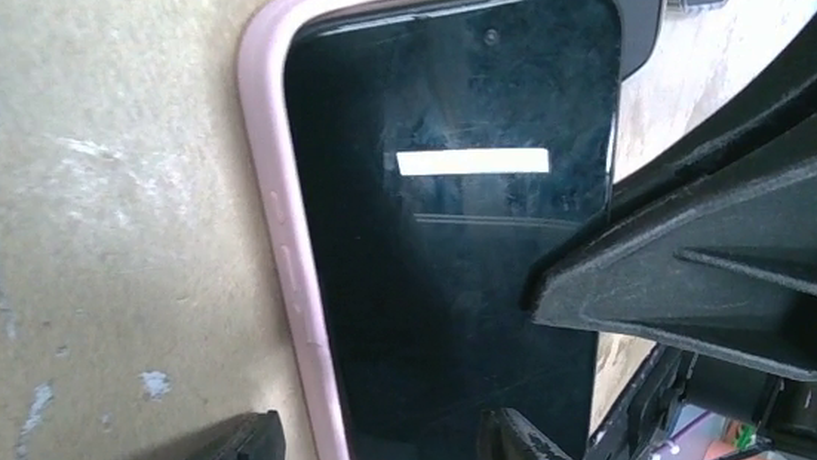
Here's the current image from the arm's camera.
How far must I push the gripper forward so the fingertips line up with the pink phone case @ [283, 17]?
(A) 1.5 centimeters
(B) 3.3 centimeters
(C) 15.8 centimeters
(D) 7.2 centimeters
B

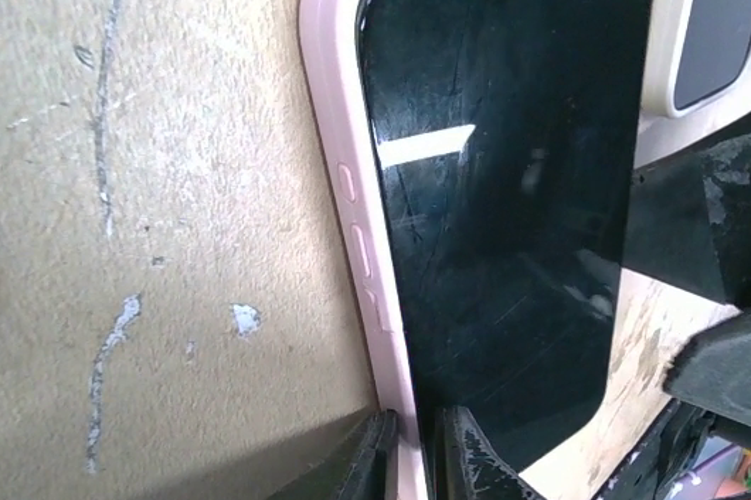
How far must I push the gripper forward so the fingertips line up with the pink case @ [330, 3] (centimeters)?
1.5 centimeters

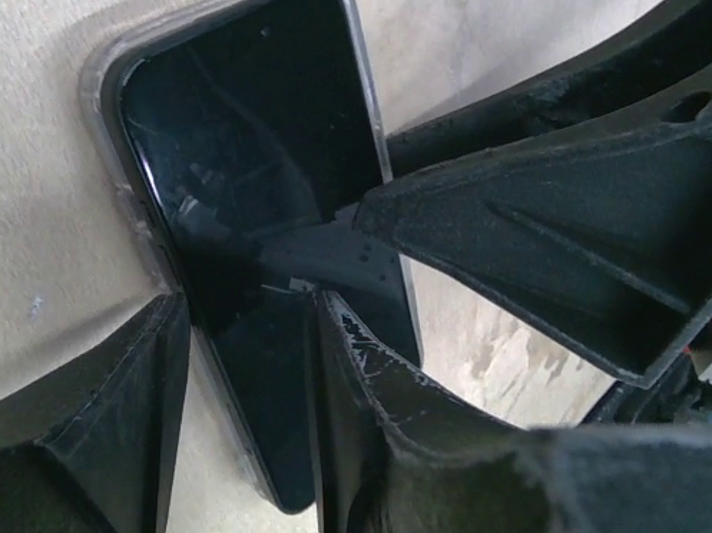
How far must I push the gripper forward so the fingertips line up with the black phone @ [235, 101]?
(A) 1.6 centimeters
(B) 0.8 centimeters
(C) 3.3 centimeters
C

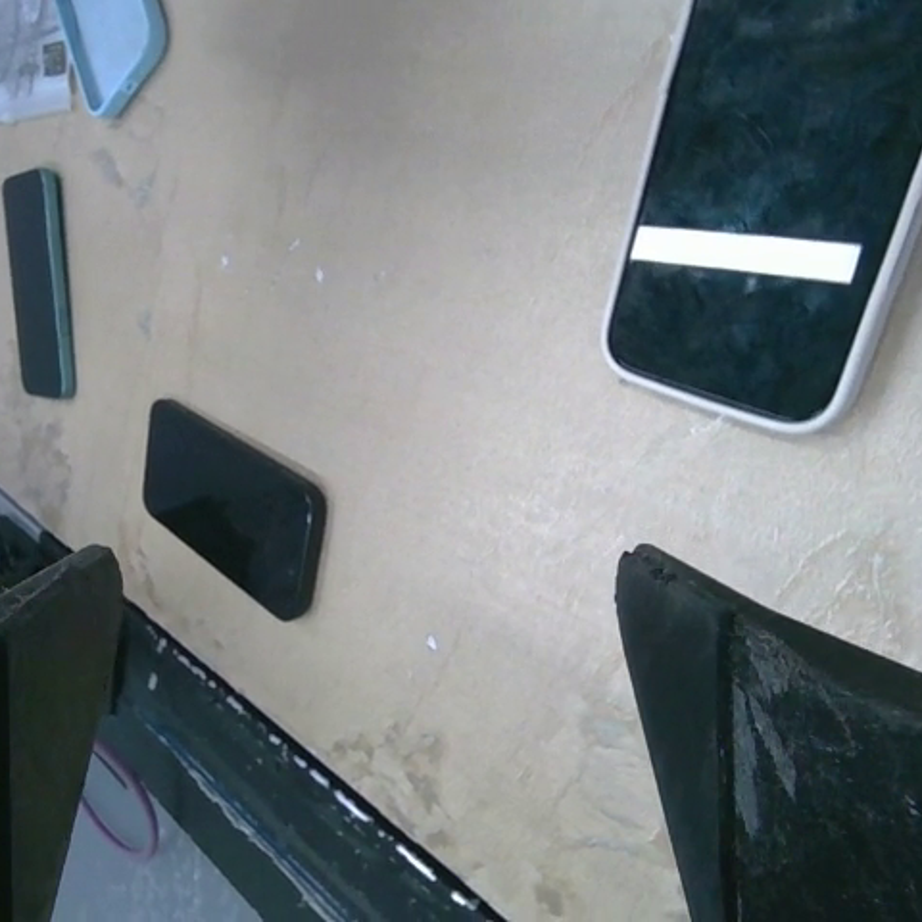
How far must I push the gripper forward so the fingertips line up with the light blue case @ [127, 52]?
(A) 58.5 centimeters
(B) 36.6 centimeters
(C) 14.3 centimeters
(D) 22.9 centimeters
B

